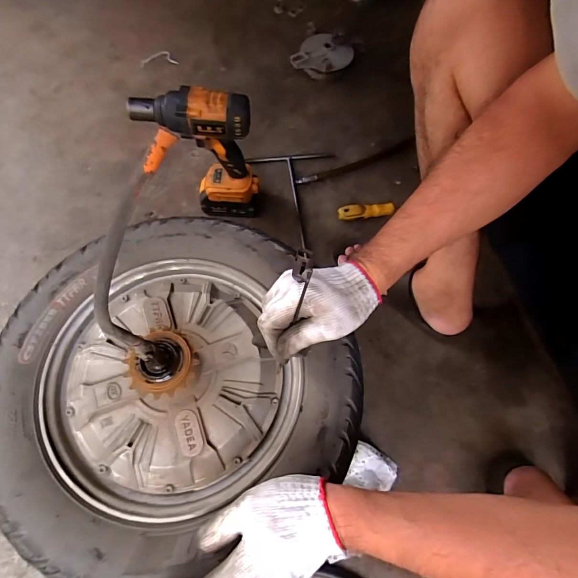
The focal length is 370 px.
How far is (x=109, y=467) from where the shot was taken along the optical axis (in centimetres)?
36.4

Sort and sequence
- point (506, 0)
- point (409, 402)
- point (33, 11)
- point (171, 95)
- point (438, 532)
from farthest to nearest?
1. point (33, 11)
2. point (409, 402)
3. point (171, 95)
4. point (506, 0)
5. point (438, 532)

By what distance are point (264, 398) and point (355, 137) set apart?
2.262 feet

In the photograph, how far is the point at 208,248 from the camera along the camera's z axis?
449 millimetres

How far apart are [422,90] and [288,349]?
339 mm

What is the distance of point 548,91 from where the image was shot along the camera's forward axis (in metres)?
0.315

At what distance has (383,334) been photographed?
0.668 meters

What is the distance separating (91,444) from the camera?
1.222 feet

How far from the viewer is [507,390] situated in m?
0.637

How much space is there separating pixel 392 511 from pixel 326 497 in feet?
0.175

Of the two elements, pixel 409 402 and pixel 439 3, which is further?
pixel 409 402

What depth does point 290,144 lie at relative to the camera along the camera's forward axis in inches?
32.67

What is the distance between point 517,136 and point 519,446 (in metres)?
0.511

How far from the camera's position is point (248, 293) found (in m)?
0.451

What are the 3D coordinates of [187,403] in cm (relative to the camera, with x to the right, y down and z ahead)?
(-10.2, 11.6, 37.6)

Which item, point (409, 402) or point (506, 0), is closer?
point (506, 0)

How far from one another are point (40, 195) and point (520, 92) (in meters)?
0.826

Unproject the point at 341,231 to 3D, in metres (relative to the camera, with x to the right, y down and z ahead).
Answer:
(0.105, -0.115, 0.743)

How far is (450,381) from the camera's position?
639 mm

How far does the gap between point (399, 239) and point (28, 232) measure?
70.6 cm

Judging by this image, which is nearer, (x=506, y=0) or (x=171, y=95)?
(x=506, y=0)

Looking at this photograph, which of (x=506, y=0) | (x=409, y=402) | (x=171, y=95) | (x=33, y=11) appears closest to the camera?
(x=506, y=0)

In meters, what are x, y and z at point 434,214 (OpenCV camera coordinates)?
(0.141, -0.072, 0.362)
